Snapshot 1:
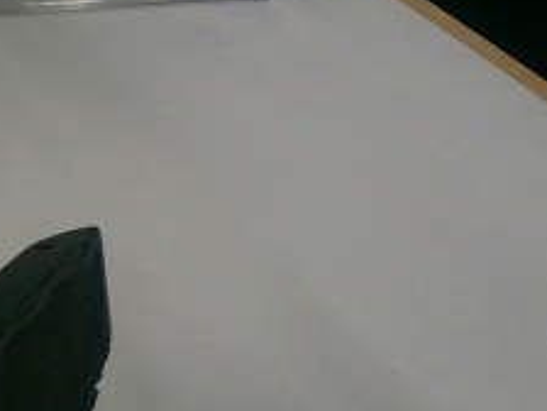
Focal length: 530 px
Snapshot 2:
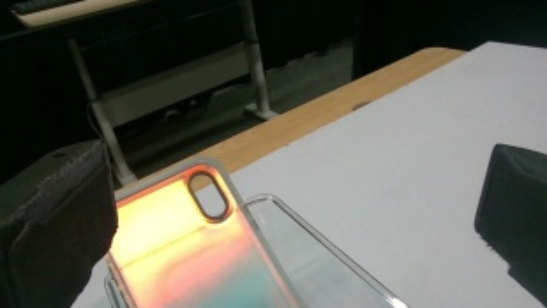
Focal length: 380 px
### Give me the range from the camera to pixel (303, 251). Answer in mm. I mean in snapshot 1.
227

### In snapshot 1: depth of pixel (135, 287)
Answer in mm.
191

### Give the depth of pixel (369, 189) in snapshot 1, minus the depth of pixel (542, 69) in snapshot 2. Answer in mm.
-210

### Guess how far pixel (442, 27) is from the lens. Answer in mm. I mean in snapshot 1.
502

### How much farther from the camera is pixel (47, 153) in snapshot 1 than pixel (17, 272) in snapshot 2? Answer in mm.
166

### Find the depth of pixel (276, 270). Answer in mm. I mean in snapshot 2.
196

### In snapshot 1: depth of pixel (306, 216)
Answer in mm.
243

